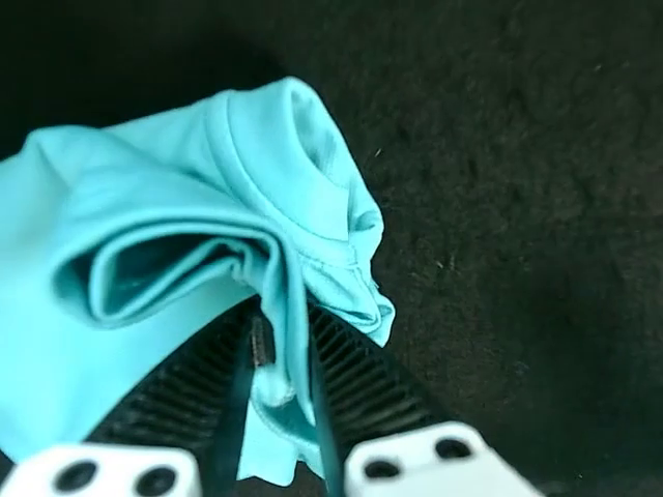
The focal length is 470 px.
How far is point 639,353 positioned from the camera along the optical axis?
0.582 ft

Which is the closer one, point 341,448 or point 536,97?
point 341,448

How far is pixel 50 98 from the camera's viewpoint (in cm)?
18.0

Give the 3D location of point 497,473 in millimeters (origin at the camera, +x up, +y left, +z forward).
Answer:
(-34, -25, 72)

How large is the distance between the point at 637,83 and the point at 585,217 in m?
0.05

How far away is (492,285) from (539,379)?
4.3 cm

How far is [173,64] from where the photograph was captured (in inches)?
6.82

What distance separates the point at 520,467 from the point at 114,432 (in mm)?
172

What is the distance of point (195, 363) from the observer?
0.10m

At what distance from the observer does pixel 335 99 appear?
17.0cm

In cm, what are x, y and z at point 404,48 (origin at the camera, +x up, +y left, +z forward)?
(7.0, -2.6, 16.3)

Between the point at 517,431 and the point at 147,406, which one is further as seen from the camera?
the point at 517,431

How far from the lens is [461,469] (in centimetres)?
7.2

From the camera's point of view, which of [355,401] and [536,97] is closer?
[355,401]

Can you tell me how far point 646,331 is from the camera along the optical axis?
17.5 cm

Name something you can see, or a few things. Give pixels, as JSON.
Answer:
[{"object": "bunched teal shirt", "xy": [177, 217]}]

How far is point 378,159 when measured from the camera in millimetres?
173

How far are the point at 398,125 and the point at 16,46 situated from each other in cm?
14.7
